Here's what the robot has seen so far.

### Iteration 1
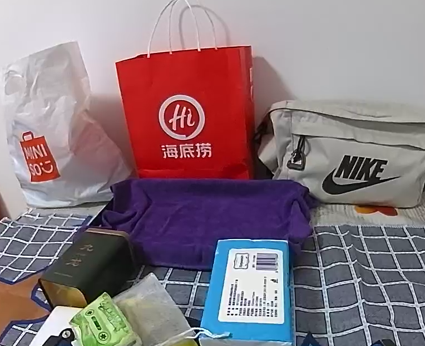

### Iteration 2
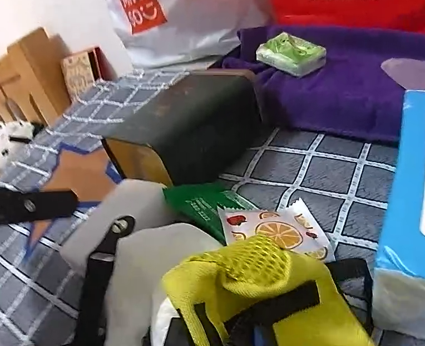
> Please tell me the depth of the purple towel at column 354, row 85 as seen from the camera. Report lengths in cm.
33.9
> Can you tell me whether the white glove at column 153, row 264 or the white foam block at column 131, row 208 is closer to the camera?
white glove
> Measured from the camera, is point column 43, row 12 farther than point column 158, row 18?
yes
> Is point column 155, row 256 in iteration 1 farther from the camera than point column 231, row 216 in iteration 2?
yes
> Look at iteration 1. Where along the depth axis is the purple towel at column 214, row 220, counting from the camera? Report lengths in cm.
57.0
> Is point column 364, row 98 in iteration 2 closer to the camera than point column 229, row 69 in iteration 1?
yes
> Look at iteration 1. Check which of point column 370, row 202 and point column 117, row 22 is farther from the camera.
point column 117, row 22
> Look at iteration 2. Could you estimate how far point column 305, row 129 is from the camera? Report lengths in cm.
29.9
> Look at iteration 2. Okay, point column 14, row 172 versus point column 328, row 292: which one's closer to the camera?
point column 328, row 292
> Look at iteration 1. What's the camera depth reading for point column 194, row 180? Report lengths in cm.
64.9
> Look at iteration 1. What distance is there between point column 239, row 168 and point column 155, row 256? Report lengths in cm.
24.8
